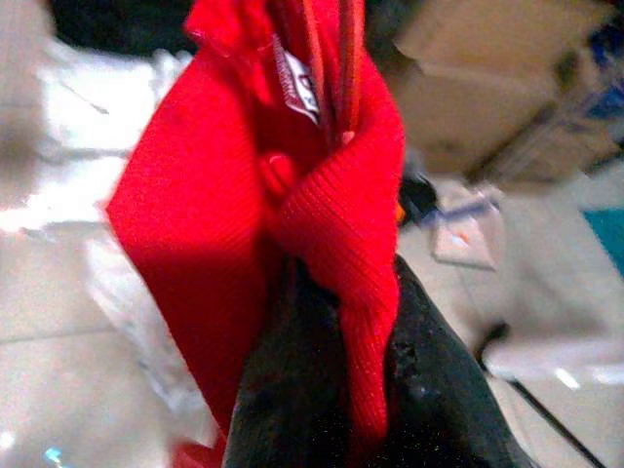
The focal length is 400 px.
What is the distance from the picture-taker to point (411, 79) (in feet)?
2.83

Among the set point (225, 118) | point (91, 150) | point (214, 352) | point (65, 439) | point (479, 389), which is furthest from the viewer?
point (91, 150)

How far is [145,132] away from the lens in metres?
0.10

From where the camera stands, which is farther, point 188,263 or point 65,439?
point 65,439

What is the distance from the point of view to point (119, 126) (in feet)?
3.03

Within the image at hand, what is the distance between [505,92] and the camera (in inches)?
37.16

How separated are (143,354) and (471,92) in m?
0.91

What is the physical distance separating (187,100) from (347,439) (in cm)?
9.0

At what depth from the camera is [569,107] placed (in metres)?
0.95

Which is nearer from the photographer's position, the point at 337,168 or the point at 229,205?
the point at 337,168

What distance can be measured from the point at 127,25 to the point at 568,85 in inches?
45.01

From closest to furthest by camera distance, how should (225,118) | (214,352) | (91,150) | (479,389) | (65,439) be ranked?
(479,389) < (214,352) < (225,118) < (65,439) < (91,150)

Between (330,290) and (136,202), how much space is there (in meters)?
0.06

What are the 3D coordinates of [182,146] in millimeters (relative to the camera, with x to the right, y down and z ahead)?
(-32, -21, 98)

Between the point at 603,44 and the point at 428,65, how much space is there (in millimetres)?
539

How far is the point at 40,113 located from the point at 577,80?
133.5 cm

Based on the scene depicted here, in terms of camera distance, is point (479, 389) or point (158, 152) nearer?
point (479, 389)

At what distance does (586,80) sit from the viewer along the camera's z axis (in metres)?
0.98

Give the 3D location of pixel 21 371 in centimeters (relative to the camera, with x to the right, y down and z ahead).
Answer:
(-52.2, 25.8, 70.8)

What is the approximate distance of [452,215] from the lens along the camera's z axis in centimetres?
114.6

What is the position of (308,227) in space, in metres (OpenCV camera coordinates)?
(0.000, 0.000, 0.061)

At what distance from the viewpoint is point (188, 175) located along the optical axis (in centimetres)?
9.4

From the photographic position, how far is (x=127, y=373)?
29.46 inches
